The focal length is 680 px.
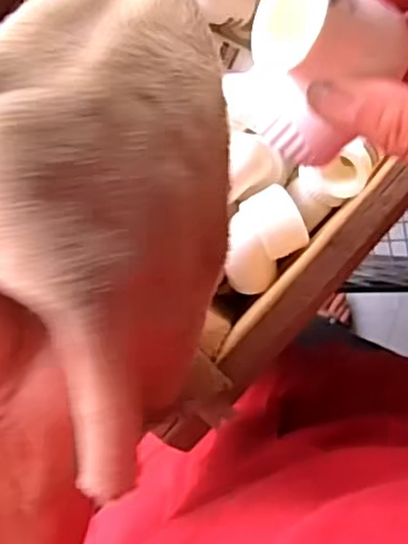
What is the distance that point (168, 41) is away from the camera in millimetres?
237

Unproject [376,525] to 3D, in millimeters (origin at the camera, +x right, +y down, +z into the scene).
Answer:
(61, 88, 248)

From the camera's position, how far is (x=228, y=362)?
1.022 feet

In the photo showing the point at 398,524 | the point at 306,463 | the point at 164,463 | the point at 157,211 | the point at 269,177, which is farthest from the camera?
the point at 269,177

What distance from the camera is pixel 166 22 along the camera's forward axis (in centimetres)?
23.9

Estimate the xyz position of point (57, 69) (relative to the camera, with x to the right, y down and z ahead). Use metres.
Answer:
(-0.045, -0.062, 0.206)

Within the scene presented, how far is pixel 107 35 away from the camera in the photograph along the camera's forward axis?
225mm

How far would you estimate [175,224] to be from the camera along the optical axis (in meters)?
0.232

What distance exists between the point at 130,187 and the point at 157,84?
0.042 m

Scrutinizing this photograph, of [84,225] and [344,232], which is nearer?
[84,225]

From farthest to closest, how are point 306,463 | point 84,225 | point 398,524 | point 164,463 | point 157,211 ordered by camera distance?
1. point 164,463
2. point 306,463
3. point 398,524
4. point 157,211
5. point 84,225

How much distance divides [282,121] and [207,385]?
12.1 centimetres

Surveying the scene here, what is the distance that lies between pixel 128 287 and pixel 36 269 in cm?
3.2

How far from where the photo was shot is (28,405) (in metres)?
0.245

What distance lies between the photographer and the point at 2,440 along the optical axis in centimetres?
24.6

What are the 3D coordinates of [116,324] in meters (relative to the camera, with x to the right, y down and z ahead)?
(-0.026, 0.015, 0.213)

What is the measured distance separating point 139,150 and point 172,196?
0.070 ft

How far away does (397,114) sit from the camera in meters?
0.204

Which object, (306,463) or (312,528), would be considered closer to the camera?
(312,528)

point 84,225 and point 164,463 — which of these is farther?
point 164,463

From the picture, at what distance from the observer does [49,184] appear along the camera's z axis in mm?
190

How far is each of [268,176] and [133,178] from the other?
25.0 cm

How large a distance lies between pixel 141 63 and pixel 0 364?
0.111 metres
